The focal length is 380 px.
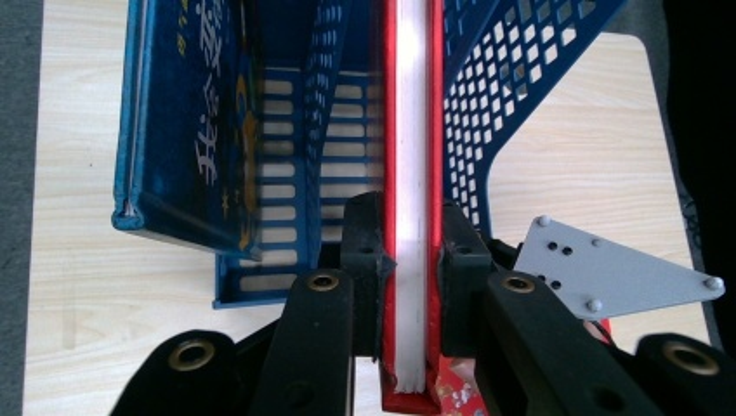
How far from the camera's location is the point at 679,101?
1.210m

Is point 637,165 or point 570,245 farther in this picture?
point 637,165

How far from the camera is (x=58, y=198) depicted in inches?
13.84

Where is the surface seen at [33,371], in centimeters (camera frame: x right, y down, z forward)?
(-28.8, 14.3, 32.4)

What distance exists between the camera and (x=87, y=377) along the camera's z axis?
33.3cm

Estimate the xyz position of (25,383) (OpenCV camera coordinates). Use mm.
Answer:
(-293, 152, 322)

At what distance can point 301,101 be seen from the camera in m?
0.425

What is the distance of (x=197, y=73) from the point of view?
0.151 meters

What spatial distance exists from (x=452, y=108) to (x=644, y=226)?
1.107 feet

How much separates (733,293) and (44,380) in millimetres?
1557

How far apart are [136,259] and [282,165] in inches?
6.63

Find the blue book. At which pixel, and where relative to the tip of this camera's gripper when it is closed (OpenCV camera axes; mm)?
(186, 130), offset (-77, -35, 25)

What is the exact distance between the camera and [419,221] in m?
0.088

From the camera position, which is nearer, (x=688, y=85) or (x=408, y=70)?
(x=408, y=70)

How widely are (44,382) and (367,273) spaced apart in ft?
1.302

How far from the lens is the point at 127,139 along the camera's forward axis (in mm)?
102

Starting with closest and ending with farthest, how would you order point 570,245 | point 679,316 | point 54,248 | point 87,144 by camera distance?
point 570,245, point 54,248, point 87,144, point 679,316

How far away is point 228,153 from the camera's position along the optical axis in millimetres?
211
